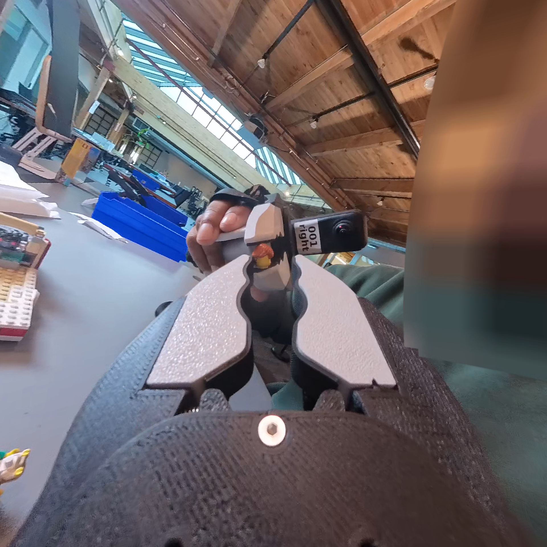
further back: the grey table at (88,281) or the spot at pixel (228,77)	spot at pixel (228,77)
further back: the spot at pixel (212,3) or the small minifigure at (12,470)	spot at pixel (212,3)
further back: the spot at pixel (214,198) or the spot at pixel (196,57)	spot at pixel (196,57)
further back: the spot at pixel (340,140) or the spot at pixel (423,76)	spot at pixel (340,140)
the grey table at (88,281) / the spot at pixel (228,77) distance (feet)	17
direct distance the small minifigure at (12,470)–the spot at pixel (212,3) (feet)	16
